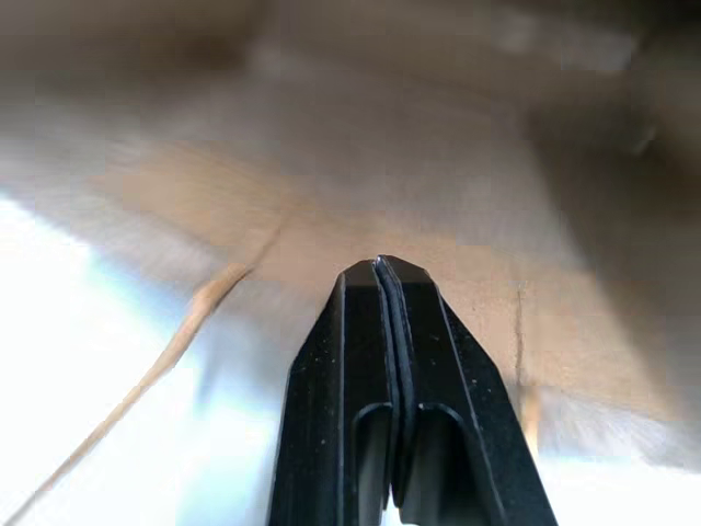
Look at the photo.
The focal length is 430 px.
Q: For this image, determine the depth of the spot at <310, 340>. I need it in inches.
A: Around 2.7 in
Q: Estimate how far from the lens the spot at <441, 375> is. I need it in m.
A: Around 0.063 m
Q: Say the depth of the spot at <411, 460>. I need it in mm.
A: Around 62 mm
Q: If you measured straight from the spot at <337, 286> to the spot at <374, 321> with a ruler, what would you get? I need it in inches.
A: Around 0.6 in
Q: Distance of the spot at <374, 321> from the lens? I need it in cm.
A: Around 6.8 cm
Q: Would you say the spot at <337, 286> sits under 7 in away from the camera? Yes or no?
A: Yes
